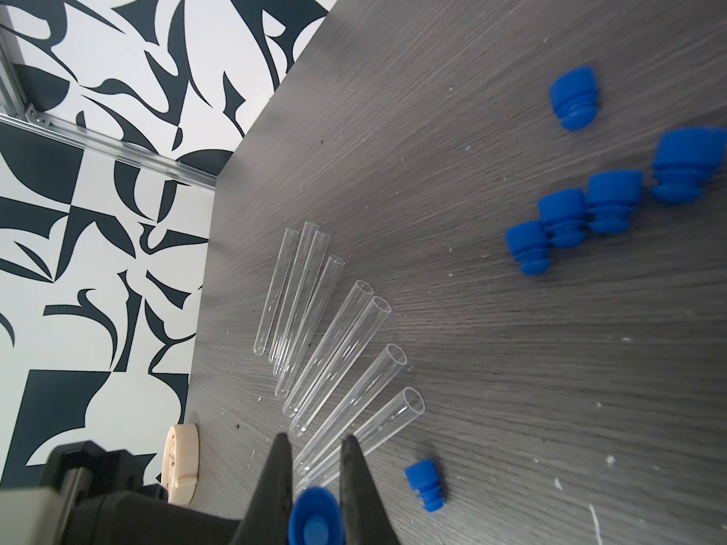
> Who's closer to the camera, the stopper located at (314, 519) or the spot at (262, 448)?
The stopper located at (314, 519)
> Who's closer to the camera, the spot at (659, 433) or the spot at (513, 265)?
The spot at (659, 433)
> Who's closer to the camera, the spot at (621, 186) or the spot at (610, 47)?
The spot at (621, 186)
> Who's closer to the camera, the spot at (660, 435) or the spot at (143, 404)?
The spot at (660, 435)
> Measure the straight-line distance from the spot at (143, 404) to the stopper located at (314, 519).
0.749 metres
